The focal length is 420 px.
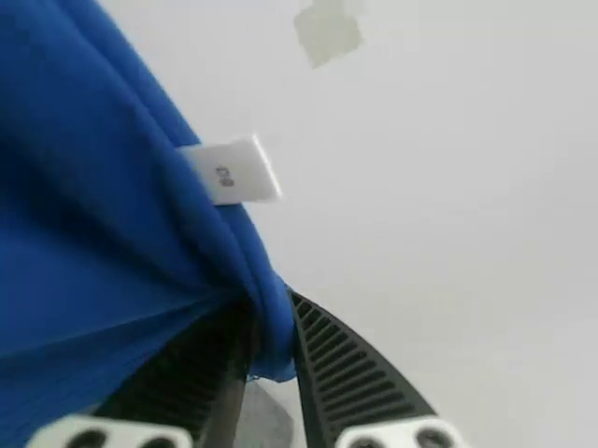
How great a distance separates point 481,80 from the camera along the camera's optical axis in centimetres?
41.4

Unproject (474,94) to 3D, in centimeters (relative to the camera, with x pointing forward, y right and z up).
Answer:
(41.9, 16.4, 12.9)

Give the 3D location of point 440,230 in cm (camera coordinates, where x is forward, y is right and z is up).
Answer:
(47.1, 14.8, -0.6)

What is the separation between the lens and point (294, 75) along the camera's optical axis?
16.71 inches

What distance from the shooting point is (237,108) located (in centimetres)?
43.8

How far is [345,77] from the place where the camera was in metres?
0.423

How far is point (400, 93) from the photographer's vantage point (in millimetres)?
425

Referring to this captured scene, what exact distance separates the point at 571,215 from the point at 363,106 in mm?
251

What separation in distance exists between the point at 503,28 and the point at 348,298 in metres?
0.327

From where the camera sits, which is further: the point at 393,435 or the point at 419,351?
the point at 419,351

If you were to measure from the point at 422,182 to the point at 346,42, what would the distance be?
164mm

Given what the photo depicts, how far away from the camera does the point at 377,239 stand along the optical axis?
1.583 ft

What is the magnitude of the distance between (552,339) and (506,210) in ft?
0.578

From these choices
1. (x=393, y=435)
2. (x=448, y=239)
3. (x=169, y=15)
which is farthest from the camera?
(x=448, y=239)

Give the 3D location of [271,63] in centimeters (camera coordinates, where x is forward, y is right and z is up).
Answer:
(42.1, -3.7, 16.1)

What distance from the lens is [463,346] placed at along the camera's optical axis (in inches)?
20.42

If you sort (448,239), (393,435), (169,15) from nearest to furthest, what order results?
(393,435) < (169,15) < (448,239)

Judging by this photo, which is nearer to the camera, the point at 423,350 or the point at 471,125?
the point at 471,125

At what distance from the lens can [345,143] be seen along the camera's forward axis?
0.446m

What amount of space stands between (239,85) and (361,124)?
0.428ft

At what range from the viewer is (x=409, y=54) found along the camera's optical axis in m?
0.412

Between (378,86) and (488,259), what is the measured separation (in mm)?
228
